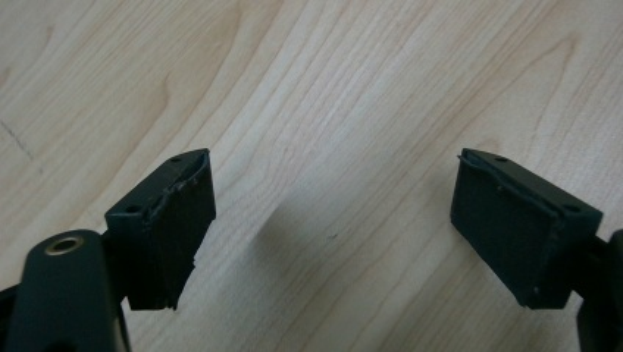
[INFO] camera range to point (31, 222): 5.4 in
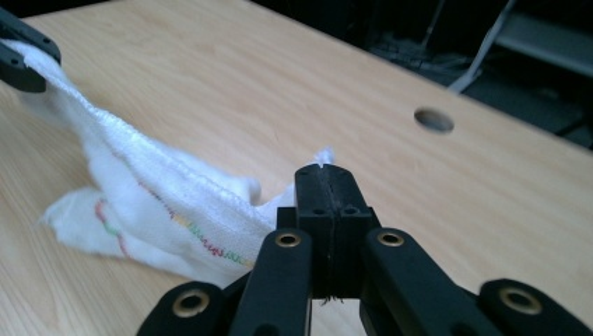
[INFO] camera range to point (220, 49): 17.5 in
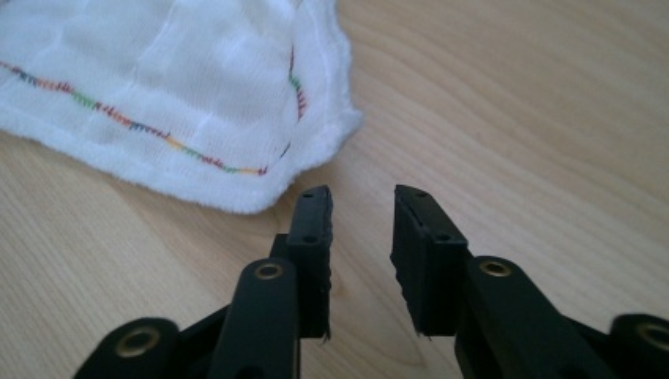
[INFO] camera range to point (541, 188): 6.3 in
